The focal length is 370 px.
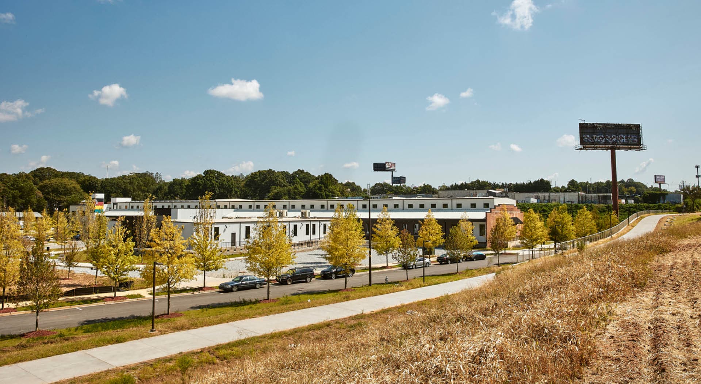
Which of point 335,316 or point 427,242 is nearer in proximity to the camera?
point 335,316

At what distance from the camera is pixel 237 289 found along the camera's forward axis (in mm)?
33281

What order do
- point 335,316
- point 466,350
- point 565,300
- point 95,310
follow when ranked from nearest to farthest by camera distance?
1. point 466,350
2. point 565,300
3. point 335,316
4. point 95,310

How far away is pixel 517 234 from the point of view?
75125 millimetres

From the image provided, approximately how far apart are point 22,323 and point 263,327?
1587cm

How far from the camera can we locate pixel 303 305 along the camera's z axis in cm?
2502

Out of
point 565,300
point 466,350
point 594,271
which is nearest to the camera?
point 466,350

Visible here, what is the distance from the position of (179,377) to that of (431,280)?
26349mm

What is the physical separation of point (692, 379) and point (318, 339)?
12.8 metres

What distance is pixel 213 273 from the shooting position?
140 ft

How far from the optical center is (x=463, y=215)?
62.1m

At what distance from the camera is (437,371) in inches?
367

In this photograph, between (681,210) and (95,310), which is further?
(681,210)

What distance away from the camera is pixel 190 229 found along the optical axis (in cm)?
5328

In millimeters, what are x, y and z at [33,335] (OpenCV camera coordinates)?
(-16688, 7551, 19625)

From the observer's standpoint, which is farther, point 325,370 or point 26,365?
point 26,365

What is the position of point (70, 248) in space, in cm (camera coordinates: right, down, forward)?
(-3065, 616, 4084)

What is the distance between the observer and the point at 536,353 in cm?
941

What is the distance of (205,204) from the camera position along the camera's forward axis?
34.6 meters

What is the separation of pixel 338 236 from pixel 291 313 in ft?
36.0

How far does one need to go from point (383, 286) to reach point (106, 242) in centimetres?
2427

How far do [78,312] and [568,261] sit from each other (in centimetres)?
3392

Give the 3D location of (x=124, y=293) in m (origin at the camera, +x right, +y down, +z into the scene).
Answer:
(-20.13, 9.02, 33.25)
